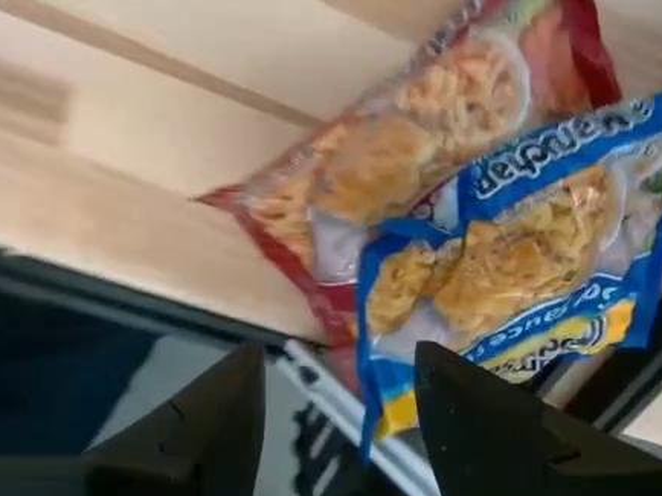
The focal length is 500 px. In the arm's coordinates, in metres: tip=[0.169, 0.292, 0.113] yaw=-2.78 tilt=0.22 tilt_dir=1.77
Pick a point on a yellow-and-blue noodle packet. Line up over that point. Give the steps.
Yellow-and-blue noodle packet: pixel (571, 190)
Spot straight below the gripper: (329, 187)
Gap right in the picture ≈ 0.080 m
Gap up in the picture ≈ 0.008 m
Picture right, in the arm's axes = (cos(yaw), sin(yaw)) = (cos(-2.78), sin(-2.78)) = (-0.935, -0.354)
Picture up, in the arm's axes = (-sin(yaw), cos(yaw)) = (0.354, -0.935)
Move = gap right * picture right + gap up * picture up = 0.080 * (-0.935, -0.354) + 0.008 * (0.354, -0.935) = (-0.072, -0.036) m
Goal = tip + move = (0.169, 0.292) + (-0.072, -0.036) = (0.097, 0.256) m
Length of the move = sqrt((-0.072)^2 + (-0.036)^2) = 0.080 m
Lined up before moving (within 0.02 m)? 0.080 >= 0.02, so no
